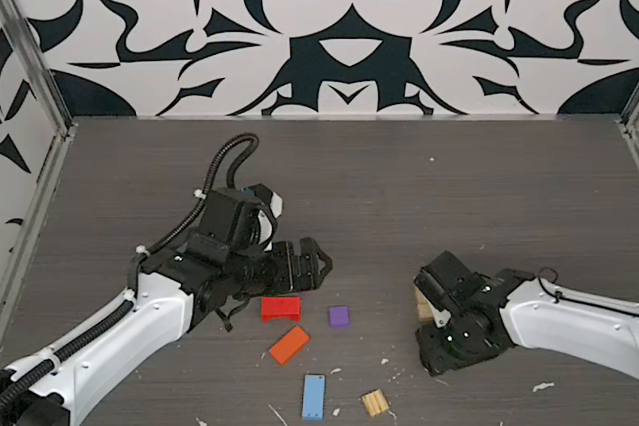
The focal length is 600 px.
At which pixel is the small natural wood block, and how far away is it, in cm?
(377, 404), 85.9 cm
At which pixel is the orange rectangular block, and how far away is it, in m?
(295, 339), 0.924 m
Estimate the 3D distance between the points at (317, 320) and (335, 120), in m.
0.47
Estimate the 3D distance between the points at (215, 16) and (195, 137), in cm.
26.0
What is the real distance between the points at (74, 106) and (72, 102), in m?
0.009
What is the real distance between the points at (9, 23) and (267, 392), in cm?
77.8
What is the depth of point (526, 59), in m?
1.18
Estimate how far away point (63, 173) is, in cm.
119.8
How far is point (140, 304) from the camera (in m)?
0.56
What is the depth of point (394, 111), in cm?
127.5
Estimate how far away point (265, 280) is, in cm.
75.2
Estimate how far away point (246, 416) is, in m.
0.86
